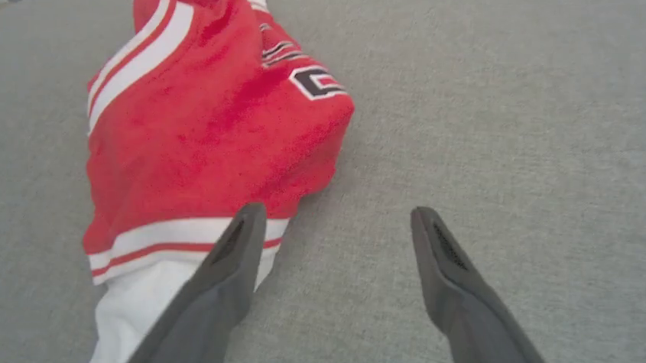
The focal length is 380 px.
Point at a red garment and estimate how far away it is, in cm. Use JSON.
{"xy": [220, 111], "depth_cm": 17.6}
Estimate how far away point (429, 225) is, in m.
0.098
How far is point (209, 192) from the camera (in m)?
0.162
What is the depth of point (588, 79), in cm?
22.6
